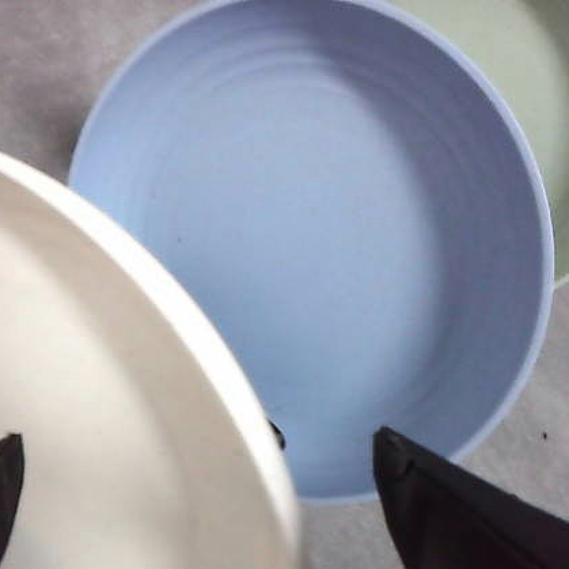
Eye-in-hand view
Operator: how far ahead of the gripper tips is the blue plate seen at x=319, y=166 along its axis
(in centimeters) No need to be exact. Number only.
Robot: 14
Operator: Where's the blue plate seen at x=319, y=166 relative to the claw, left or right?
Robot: right
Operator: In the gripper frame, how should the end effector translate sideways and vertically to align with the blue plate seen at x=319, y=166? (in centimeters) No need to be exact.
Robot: 5 to the right, 5 up
